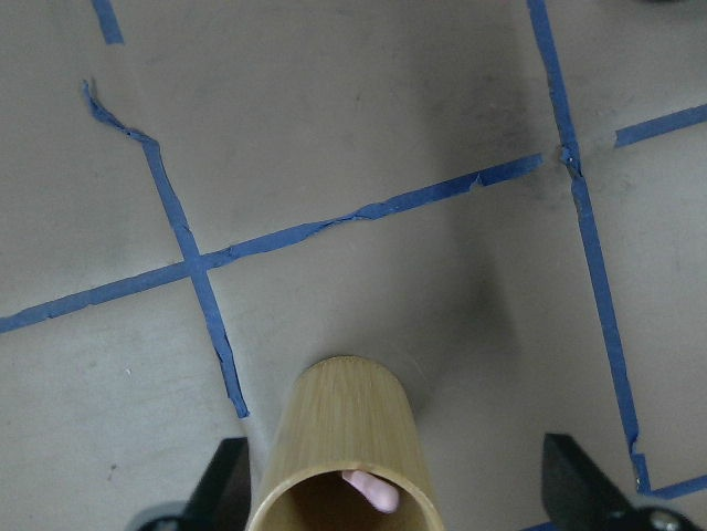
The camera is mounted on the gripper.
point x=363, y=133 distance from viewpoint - 30.0 cm
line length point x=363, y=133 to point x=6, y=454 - 30.5 cm
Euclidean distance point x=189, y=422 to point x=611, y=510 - 27.4 cm
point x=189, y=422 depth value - 32.5 cm
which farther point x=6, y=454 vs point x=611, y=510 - point x=6, y=454
